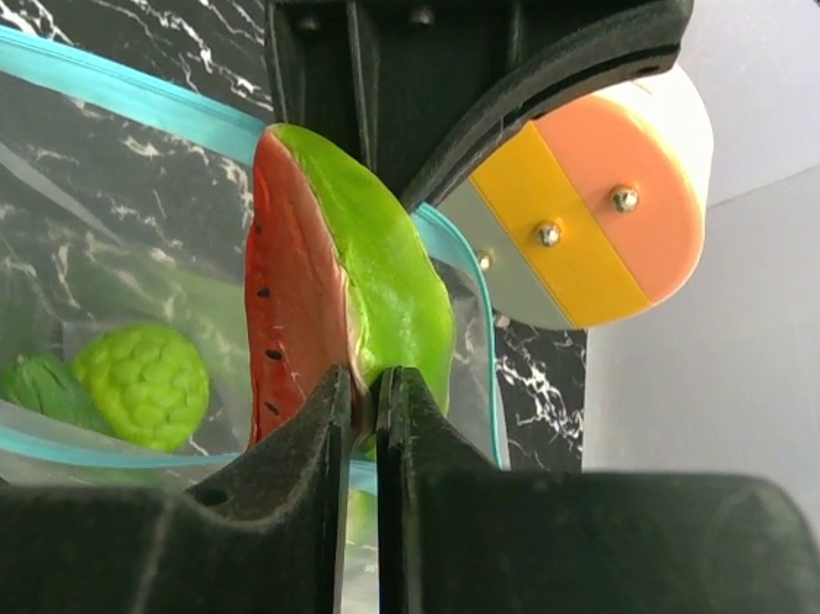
gap between jaw tips and the green round fruit at (137, 369)? In meters, please. Just the number.
0.21
